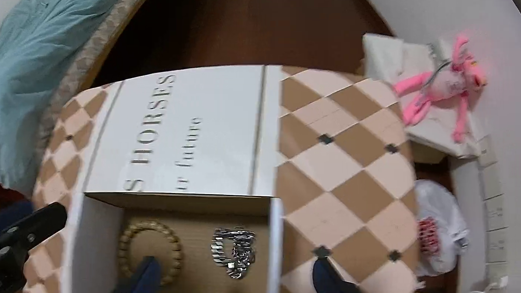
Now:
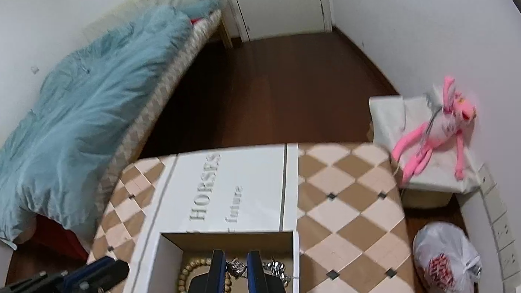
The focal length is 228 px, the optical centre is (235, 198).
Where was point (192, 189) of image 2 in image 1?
[137, 122]
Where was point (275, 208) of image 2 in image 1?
[246, 149]
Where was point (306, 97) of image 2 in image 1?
[289, 23]
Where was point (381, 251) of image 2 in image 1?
[386, 225]
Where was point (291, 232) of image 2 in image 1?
[268, 198]
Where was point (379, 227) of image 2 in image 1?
[386, 191]
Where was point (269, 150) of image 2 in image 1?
[241, 68]
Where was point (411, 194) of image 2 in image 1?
hidden
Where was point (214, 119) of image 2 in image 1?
[182, 41]
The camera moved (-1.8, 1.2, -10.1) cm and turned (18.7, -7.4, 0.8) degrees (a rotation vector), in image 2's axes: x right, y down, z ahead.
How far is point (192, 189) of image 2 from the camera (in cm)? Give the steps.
Match in image 1: (137, 122)
Lens distortion: too large to triangulate
Estimated depth ≈ 41.1 cm
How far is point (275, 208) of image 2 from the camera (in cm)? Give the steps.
Match in image 1: (246, 149)
Lens distortion: small
With the camera's turn undone = (246, 149) rotated by (-18.7, 7.4, -0.8) degrees = (276, 224)
Disparity in y = 224 - 208 = 16 px
Pixels from centre = 224 - 198 = 26 px
Depth = (focal length · move down - pixels from centre · move ahead) / disparity = (228 · 1.2 - 26 · (-10.1)) / 16 = (273.6 - (-262.6)) / 16 = 536.2 / 16 = 33.5 cm
